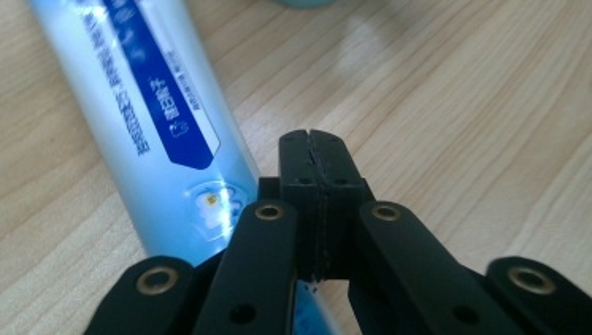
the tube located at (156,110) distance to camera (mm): 98
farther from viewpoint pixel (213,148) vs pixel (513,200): pixel (513,200)
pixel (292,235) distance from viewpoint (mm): 69
